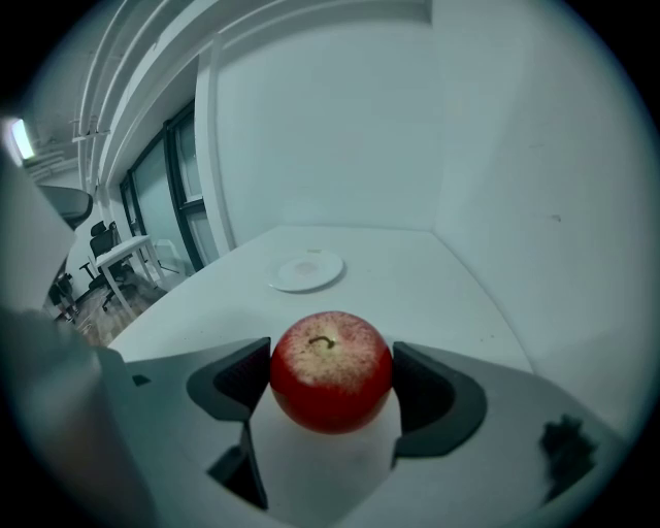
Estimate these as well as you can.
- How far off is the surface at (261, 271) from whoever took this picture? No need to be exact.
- 31cm
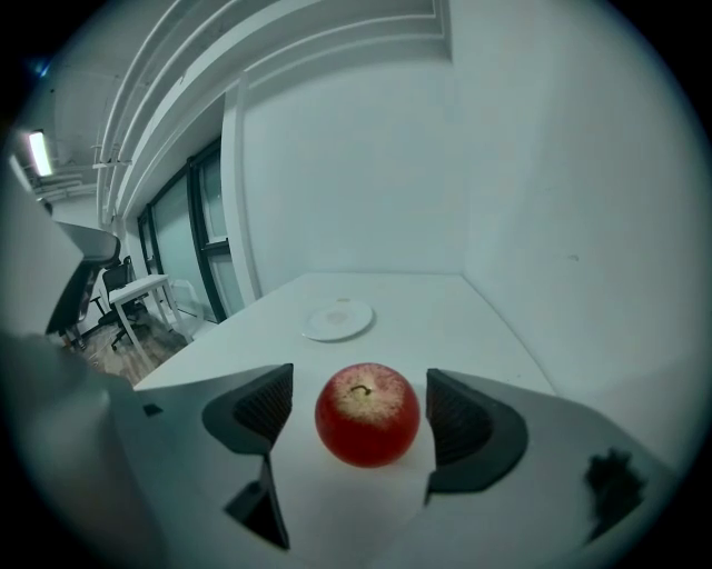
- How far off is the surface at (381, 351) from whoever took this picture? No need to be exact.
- 25cm
